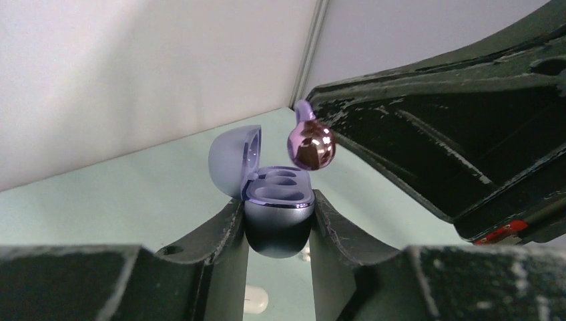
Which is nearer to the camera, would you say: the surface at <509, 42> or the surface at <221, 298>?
The surface at <221, 298>.
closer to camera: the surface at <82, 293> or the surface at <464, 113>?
The surface at <82, 293>.
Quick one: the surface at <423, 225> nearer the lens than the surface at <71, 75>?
No.
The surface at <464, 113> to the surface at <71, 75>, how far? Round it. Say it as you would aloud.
Fifty-eight centimetres.
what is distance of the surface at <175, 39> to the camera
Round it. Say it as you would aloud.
Fifty-eight centimetres.
